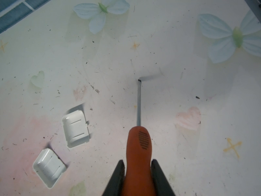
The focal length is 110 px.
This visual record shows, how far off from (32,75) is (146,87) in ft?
0.794

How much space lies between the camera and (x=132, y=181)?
0.071 m

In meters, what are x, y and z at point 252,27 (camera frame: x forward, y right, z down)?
(0.164, 0.187, -0.102)

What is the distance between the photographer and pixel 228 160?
14.5cm

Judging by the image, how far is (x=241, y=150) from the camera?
14.3 cm

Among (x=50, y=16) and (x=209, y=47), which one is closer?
(x=209, y=47)

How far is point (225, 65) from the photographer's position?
16.4 centimetres

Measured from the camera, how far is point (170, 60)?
0.605 ft

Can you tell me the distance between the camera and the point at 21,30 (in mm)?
272

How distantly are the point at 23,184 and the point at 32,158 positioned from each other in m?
0.046

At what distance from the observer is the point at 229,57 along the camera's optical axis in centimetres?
16.4

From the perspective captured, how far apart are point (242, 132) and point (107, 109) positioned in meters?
0.208

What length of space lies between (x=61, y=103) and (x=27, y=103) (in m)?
0.080

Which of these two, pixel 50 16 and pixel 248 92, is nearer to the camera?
pixel 248 92

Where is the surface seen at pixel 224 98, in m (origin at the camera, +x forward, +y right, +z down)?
(0.157, 0.141, 0.001)

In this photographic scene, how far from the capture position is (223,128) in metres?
0.152
